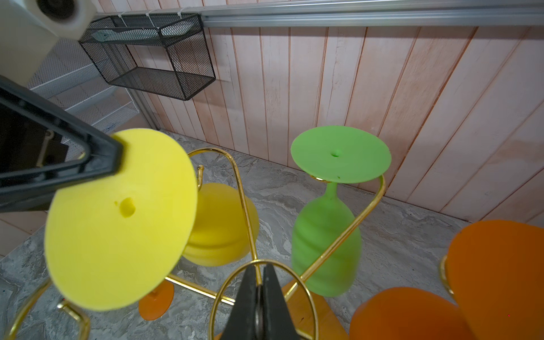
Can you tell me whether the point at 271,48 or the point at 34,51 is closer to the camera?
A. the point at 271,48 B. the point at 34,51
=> B
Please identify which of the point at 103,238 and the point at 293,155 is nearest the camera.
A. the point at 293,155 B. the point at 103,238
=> B
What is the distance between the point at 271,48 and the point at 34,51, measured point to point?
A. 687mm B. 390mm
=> B
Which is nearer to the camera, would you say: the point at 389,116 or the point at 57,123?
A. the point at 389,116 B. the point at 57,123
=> B
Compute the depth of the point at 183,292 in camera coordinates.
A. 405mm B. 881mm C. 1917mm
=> A
